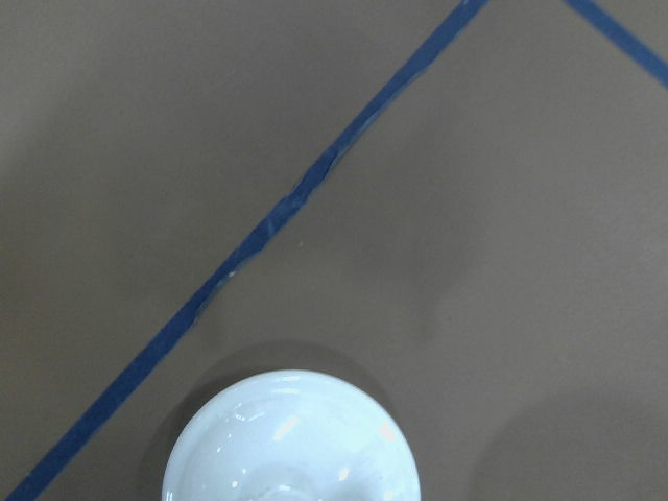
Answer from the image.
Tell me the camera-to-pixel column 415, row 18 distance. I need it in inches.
9.0
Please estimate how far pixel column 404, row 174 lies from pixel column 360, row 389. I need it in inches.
3.9
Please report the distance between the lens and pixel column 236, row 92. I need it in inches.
8.8
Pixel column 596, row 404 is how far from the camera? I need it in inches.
8.6
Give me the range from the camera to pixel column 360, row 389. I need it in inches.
8.6
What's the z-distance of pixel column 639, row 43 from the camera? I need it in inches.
9.0
